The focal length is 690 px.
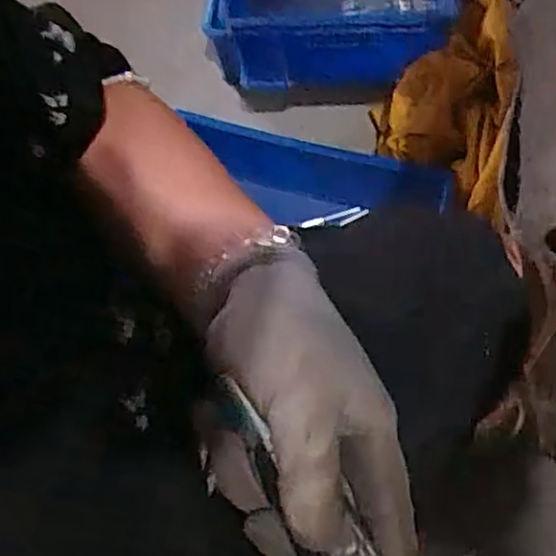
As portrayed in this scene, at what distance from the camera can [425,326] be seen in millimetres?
439

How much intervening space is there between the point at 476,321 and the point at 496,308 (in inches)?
0.65

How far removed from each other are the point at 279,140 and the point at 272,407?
659 millimetres

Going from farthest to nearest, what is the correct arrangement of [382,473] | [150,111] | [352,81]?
[352,81], [150,111], [382,473]

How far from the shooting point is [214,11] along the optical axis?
2.947 feet

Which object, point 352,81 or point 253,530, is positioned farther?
point 352,81

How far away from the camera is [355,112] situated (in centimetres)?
105.4

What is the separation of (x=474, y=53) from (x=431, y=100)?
8.3 centimetres

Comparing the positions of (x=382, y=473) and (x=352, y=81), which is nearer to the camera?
(x=382, y=473)

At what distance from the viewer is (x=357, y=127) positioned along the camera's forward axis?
107.5cm

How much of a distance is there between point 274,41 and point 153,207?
56.3 cm

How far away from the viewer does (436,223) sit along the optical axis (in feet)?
1.598

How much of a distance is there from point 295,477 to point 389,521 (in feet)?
0.150

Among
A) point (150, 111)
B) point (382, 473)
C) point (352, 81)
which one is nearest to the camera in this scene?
point (382, 473)

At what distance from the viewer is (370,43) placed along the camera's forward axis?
0.852 m

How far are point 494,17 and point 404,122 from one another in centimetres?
17.5

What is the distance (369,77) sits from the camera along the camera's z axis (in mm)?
891

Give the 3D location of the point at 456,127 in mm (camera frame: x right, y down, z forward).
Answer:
(227, -192, 842)

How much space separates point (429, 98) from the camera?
870 mm

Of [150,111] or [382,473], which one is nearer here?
[382,473]

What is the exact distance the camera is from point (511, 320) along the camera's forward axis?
412mm

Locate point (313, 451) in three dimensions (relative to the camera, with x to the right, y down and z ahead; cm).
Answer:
(1.5, 6.8, 27.5)

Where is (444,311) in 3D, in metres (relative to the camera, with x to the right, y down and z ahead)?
(0.109, 0.022, 0.441)
